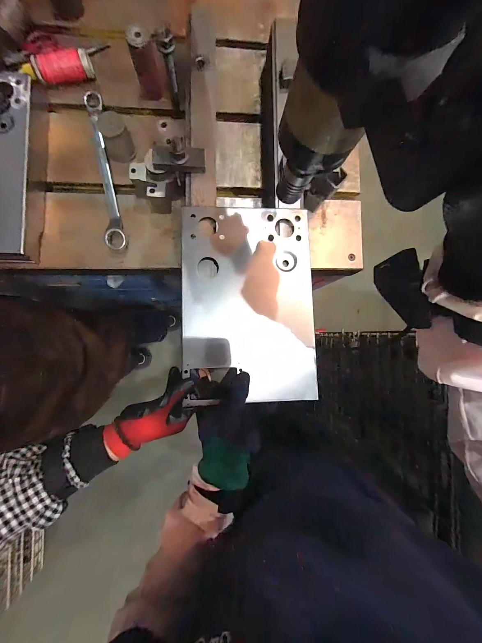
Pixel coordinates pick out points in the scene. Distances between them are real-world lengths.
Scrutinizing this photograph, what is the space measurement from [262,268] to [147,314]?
0.394 m

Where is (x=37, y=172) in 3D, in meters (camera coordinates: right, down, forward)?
(-0.356, -0.261, 0.450)

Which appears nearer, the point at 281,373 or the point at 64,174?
the point at 281,373

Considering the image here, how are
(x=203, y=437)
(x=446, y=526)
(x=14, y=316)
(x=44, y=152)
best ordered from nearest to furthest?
(x=446, y=526) < (x=203, y=437) < (x=44, y=152) < (x=14, y=316)

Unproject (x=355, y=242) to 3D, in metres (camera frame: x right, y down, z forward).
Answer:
(0.233, -0.160, 0.523)

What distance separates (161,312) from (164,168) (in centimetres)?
36.8

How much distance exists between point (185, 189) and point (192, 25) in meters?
0.271

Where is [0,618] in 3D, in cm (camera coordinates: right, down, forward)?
(-76.0, 93.7, 81.2)

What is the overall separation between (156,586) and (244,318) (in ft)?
1.105

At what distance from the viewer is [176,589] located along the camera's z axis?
0.292 meters

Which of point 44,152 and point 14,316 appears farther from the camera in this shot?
point 14,316

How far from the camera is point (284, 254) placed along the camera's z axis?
411 millimetres

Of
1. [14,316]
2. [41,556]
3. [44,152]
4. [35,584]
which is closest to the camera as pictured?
[44,152]

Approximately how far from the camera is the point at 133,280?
0.614 meters

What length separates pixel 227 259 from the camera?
40.5cm

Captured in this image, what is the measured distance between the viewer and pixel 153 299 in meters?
0.663

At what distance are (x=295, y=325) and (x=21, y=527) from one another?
1.375 ft

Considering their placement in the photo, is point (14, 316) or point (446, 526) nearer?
point (446, 526)

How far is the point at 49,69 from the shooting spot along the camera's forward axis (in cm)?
43.7

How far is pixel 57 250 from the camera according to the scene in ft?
1.567

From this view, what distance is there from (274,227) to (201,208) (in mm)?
120

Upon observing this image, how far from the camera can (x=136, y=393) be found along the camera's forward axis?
66.3 centimetres

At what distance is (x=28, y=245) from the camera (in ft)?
1.451
